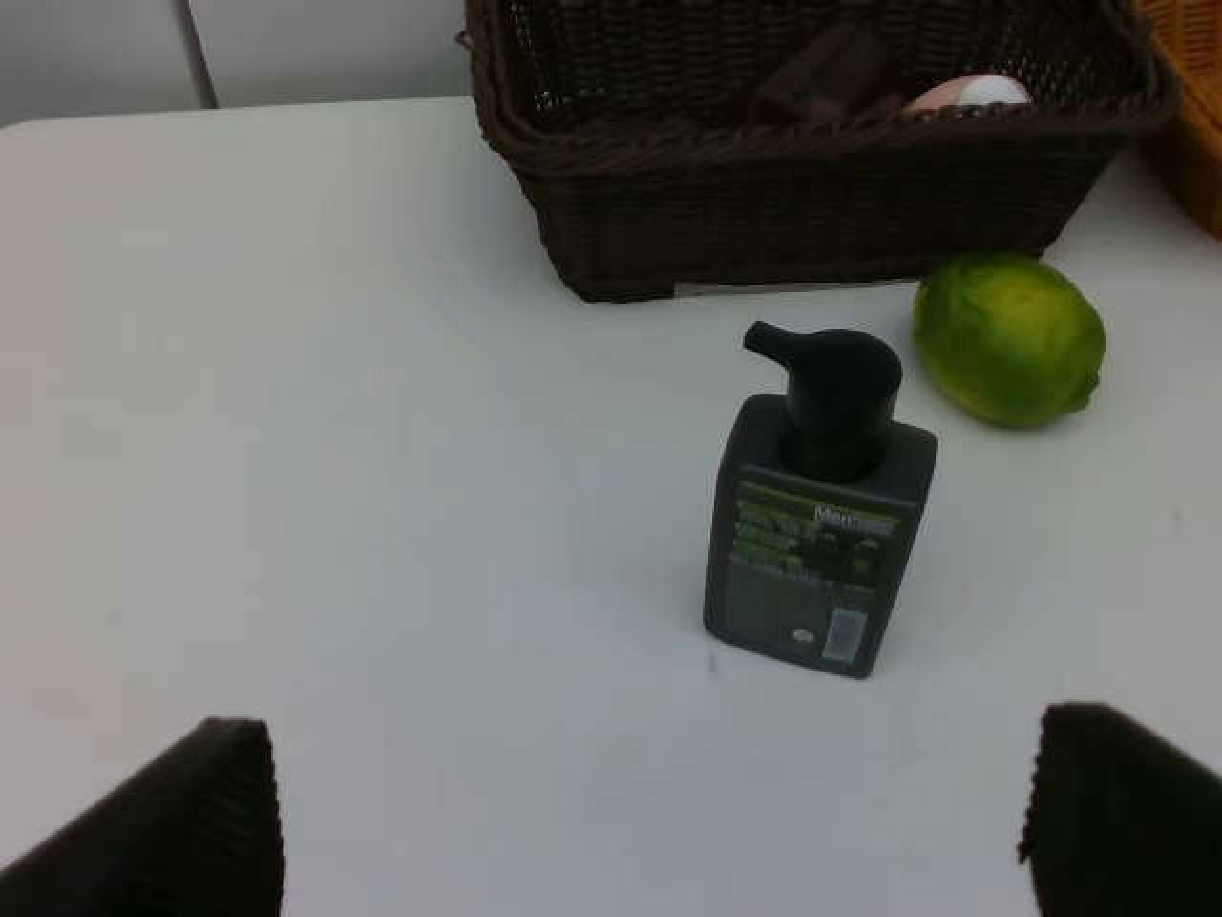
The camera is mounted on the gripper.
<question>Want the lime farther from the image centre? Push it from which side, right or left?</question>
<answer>Left.</answer>
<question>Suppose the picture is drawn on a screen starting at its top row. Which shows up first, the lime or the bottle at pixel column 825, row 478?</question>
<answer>The lime.</answer>
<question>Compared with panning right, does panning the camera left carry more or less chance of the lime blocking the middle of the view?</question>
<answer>Less.</answer>
